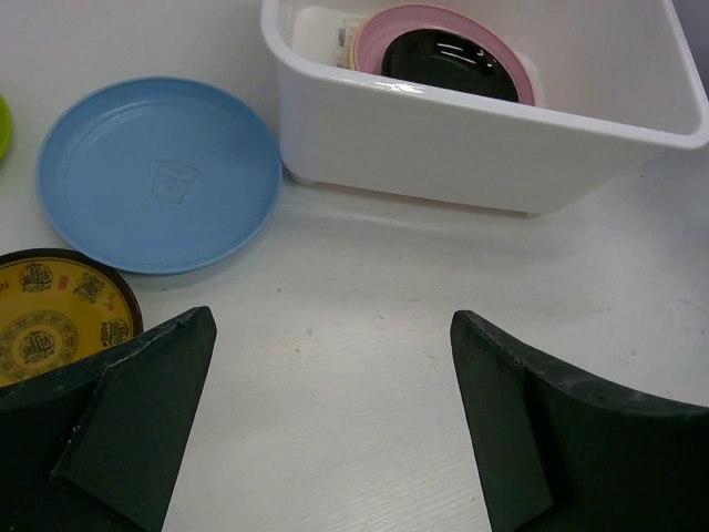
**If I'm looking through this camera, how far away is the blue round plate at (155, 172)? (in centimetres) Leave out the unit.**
39.4

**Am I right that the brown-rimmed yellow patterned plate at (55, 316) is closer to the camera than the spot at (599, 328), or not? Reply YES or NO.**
YES

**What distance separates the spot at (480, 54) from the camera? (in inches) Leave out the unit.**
18.4

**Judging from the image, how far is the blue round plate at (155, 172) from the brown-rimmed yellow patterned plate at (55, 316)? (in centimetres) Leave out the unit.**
14.8

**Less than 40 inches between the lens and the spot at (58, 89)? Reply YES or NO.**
YES

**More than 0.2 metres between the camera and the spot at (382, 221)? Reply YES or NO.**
YES

